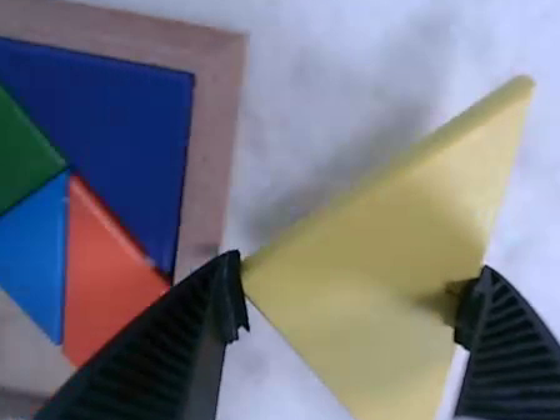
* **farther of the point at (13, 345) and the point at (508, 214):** point at (13, 345)
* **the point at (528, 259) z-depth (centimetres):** 13.4
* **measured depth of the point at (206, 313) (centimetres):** 10.6
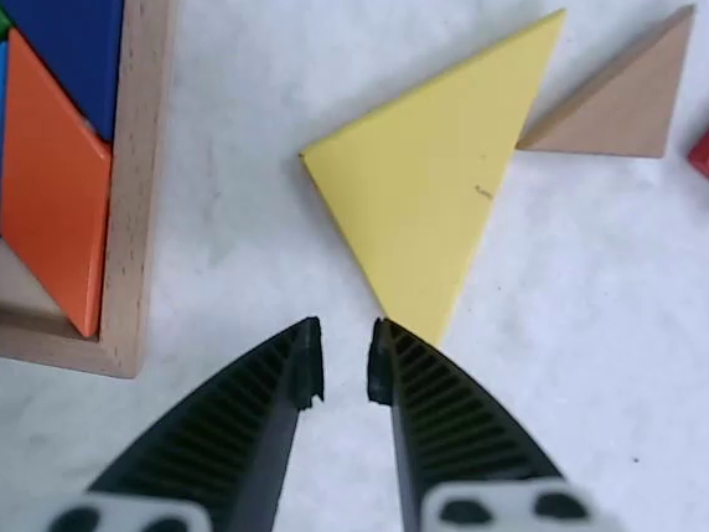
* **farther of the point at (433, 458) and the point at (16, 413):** point at (16, 413)
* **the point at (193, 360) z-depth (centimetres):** 15.5
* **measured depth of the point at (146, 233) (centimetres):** 14.3
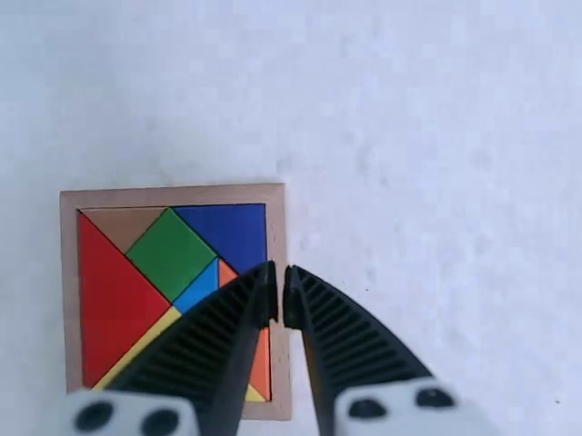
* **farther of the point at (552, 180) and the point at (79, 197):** point at (79, 197)
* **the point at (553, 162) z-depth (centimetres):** 19.4
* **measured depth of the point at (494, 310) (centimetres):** 19.9
